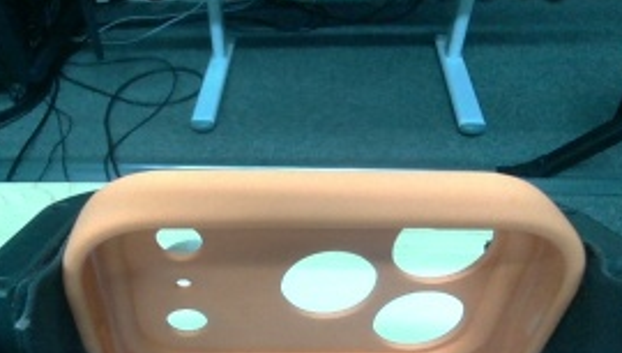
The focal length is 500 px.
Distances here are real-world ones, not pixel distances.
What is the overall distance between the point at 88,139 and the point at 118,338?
4.710ft

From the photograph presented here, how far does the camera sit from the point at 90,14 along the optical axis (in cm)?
141.5

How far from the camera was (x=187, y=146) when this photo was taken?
1.367 m

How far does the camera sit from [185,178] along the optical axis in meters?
0.069

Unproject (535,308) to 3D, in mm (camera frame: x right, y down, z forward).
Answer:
(34, 20, 81)

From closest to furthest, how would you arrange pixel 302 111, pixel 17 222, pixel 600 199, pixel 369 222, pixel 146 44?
pixel 369 222 → pixel 17 222 → pixel 600 199 → pixel 302 111 → pixel 146 44

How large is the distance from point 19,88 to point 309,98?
2.940ft

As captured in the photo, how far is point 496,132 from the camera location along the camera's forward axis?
1.439 meters

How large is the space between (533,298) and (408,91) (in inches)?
60.54

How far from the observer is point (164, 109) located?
1.484 m

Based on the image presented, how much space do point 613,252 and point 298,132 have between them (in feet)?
4.442

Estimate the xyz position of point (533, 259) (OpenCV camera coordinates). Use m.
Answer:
(0.033, 0.013, 0.080)

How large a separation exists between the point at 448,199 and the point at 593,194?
136.4 centimetres

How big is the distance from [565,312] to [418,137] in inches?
53.65

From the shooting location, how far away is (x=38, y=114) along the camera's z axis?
4.753 ft

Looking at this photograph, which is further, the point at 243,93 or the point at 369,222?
the point at 243,93

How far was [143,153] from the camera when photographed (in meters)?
1.340

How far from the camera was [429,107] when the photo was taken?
151.6cm

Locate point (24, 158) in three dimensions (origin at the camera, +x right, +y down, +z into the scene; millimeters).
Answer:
(-798, -53, 1308)

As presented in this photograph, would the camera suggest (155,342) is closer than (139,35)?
Yes

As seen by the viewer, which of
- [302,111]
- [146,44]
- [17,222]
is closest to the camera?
[17,222]

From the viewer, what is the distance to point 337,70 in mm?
1650
